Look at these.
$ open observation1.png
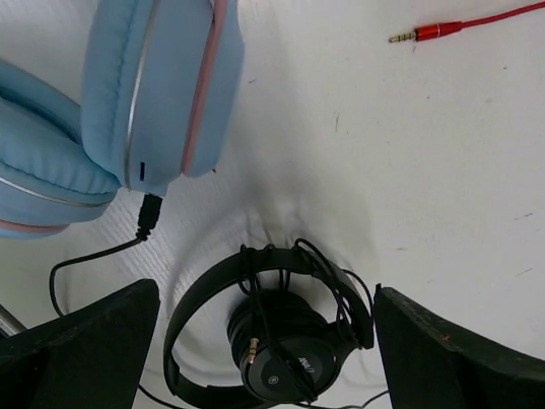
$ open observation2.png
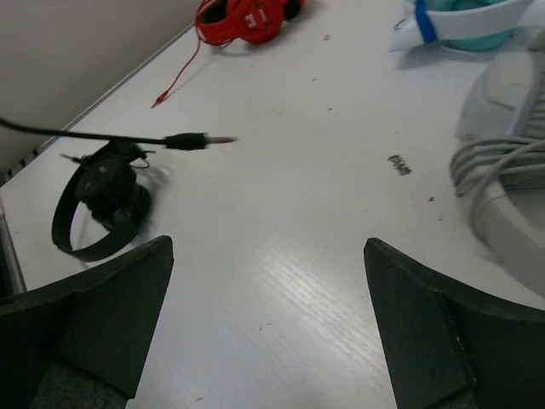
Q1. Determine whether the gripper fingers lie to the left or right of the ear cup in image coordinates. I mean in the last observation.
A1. left

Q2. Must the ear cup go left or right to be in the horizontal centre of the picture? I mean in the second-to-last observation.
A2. right

